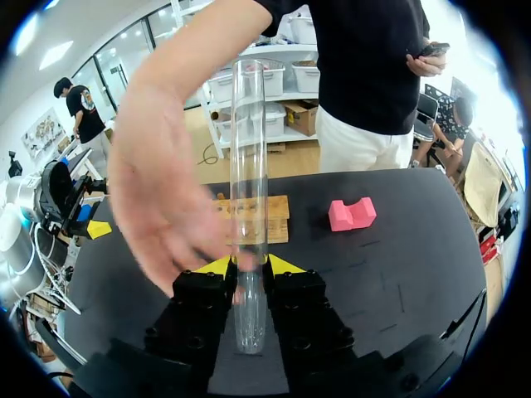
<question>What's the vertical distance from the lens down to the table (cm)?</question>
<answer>28.0 centimetres.</answer>
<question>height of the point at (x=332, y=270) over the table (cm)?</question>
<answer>0.0 centimetres.</answer>
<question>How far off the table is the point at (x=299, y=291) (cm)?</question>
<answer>19.7 centimetres.</answer>
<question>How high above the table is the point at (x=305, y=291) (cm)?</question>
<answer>19.6 centimetres.</answer>
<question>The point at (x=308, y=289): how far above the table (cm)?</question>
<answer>19.7 centimetres.</answer>
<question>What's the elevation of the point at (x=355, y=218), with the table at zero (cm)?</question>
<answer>1.8 centimetres.</answer>
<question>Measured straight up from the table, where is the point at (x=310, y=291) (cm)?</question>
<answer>19.6 centimetres.</answer>
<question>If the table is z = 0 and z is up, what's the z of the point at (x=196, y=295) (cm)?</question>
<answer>20.4 centimetres.</answer>
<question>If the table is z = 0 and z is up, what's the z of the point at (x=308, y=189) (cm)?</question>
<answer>0.0 centimetres.</answer>
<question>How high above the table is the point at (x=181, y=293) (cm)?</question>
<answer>20.5 centimetres.</answer>
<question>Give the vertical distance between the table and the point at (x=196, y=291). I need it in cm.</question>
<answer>20.5 centimetres.</answer>
